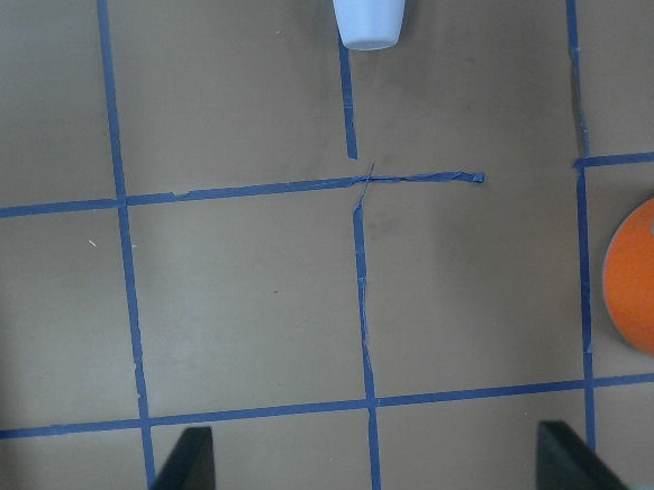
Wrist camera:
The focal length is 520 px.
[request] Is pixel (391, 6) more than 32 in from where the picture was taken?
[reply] no
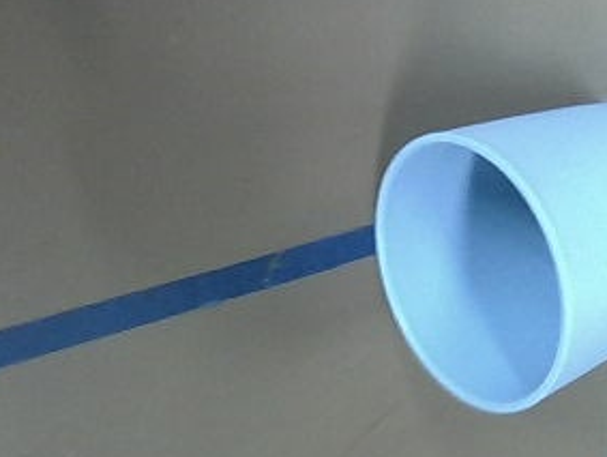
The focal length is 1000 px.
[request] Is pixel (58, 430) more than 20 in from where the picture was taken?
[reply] no
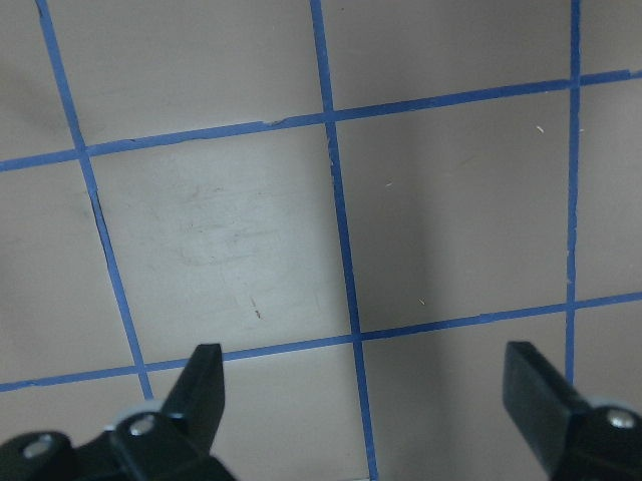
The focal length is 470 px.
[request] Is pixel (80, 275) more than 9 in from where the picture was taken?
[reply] yes
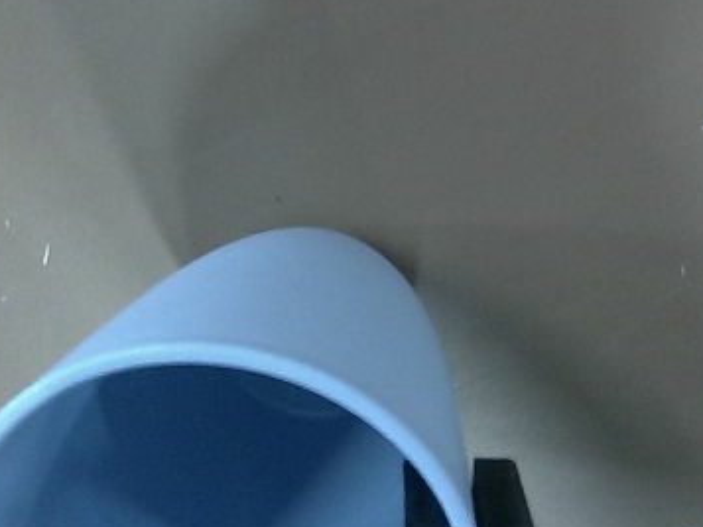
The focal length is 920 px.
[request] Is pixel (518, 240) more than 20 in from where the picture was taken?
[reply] no
